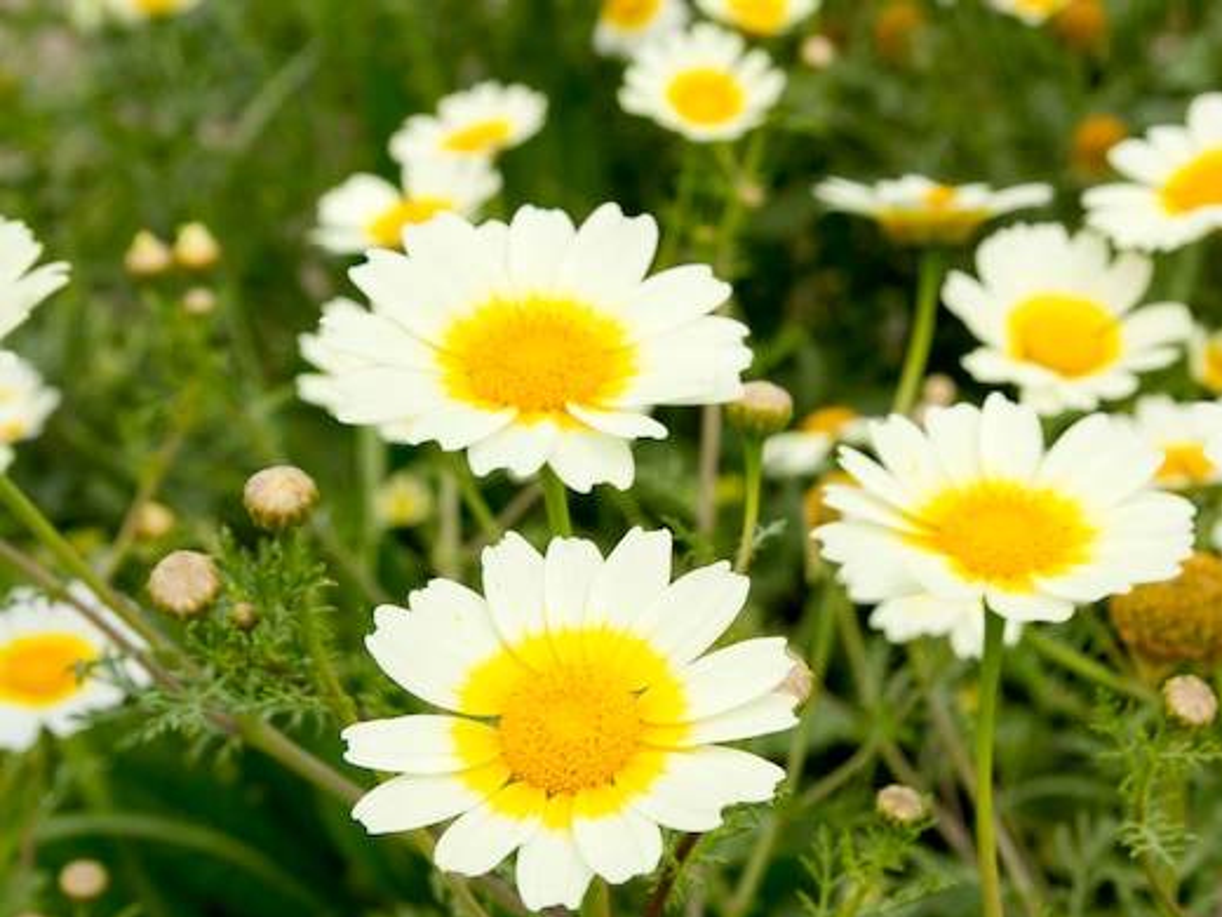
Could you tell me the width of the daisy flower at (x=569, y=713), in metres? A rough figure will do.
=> 0.05
